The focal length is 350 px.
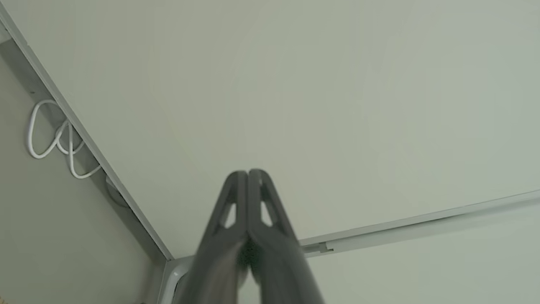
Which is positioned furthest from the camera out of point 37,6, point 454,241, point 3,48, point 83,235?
point 454,241

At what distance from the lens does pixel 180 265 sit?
95.0 centimetres

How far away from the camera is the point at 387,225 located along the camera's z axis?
0.90m

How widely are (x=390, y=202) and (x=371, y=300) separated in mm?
380

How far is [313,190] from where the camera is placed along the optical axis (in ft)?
2.72

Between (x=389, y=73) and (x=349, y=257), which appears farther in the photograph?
(x=349, y=257)

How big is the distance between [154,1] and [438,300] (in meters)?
1.09

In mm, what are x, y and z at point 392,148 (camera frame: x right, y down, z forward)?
(266, -7, 768)

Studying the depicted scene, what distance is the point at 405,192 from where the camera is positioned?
0.84 meters

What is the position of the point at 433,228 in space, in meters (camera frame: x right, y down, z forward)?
(0.415, 0.194, 0.896)

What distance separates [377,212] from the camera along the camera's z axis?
34.26 inches

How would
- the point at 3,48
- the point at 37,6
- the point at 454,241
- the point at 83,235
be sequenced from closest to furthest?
1. the point at 37,6
2. the point at 3,48
3. the point at 83,235
4. the point at 454,241

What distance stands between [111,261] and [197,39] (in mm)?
560

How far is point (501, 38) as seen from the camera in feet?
2.10

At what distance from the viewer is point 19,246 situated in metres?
0.60

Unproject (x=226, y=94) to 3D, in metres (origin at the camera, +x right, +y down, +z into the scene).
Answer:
(-0.087, -0.115, 0.695)

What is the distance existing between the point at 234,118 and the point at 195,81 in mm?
108

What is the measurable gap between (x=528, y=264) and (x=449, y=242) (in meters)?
0.25

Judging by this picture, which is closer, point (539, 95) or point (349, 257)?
point (539, 95)

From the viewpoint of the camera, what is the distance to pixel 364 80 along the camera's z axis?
26.87 inches

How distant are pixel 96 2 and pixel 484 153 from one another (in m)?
0.83

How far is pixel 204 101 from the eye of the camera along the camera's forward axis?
2.302ft

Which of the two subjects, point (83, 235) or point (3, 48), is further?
point (83, 235)
